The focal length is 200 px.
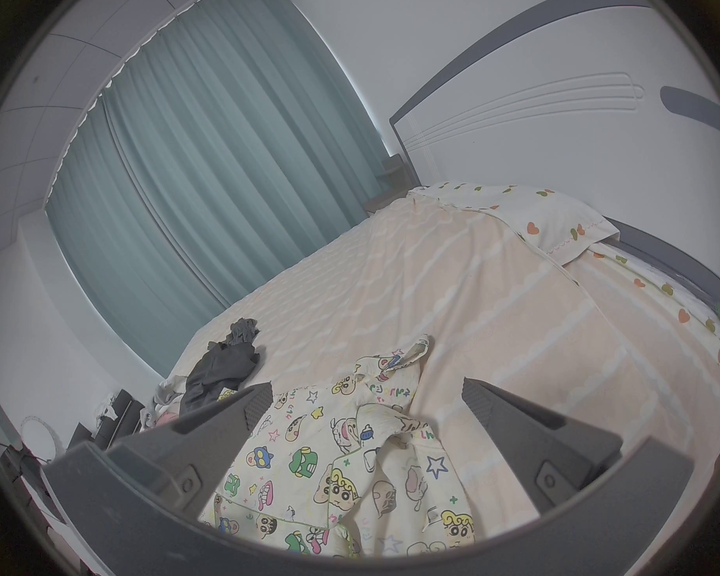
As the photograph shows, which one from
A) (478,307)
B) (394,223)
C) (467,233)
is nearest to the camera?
(478,307)

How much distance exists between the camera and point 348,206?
1.433 m

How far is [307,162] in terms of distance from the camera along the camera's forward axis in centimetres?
121.0

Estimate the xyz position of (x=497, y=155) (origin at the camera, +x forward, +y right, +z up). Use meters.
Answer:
(0.437, 0.389, 0.372)

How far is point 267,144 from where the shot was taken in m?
1.099

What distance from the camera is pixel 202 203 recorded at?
1.162m

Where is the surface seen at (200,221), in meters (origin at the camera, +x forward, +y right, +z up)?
(1.213, -1.181, 0.481)

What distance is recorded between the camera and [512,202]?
317mm

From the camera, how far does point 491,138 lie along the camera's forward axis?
418 mm

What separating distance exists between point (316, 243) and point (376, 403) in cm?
137.5

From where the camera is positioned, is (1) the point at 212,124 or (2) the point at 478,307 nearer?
(2) the point at 478,307

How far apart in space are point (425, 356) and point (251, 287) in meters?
1.601

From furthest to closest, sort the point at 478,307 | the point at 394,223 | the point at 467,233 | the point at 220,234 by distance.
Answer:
the point at 220,234 > the point at 394,223 > the point at 467,233 > the point at 478,307

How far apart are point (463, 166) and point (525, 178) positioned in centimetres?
28.8

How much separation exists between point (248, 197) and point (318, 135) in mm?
647

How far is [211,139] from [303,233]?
959 mm

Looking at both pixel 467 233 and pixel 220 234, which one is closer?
pixel 467 233

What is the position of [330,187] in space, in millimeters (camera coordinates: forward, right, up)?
(1341, -207, 713)

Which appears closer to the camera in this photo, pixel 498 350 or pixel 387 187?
pixel 498 350

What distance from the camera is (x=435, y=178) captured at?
87.6 centimetres

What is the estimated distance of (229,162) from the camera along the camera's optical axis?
1.088m

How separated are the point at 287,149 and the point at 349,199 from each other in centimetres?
56.1

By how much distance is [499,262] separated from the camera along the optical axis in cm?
26.1
